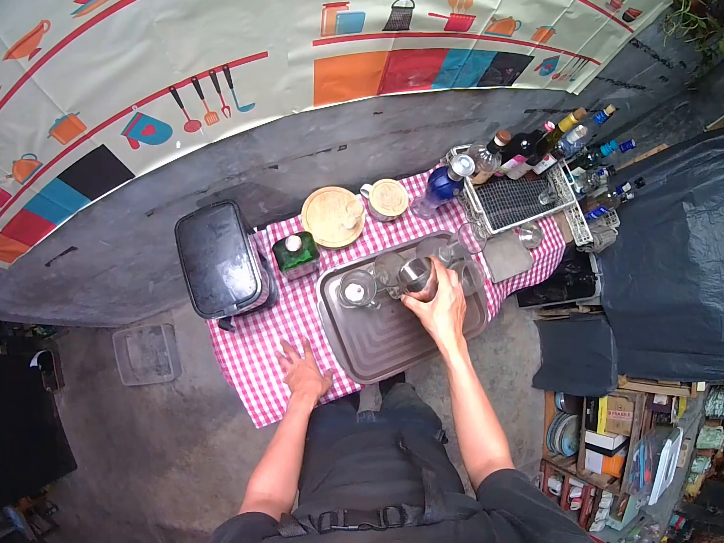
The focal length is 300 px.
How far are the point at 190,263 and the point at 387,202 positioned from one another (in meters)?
0.474

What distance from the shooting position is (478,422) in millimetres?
412

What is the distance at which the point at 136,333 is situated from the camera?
1.257m

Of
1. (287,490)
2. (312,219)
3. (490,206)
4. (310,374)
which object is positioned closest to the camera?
(287,490)

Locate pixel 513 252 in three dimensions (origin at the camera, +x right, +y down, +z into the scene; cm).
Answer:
(42.6, -5.2, 76.9)

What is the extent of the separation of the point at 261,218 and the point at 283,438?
0.534 m

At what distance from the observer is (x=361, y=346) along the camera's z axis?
736mm

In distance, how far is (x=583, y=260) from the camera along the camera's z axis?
3.400 ft

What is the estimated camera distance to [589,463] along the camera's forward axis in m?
1.027

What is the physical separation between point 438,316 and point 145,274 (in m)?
0.863

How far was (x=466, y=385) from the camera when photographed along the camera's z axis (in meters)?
0.444

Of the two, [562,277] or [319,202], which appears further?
[562,277]

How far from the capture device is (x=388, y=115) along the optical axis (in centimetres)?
51.1

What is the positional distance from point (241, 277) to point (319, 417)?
0.398 meters

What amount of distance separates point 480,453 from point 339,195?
0.644 m

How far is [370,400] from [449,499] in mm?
1171

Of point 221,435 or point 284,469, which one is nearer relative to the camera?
point 284,469

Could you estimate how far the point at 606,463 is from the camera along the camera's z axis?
35.95 inches

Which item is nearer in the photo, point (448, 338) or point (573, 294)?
point (448, 338)

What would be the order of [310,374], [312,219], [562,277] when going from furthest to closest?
[562,277] > [312,219] > [310,374]

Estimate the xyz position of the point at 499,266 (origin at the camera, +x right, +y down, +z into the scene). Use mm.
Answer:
(374, -12, 761)

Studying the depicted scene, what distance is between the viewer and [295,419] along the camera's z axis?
50.6cm

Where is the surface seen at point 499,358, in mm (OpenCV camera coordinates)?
(758, 486, 1492)
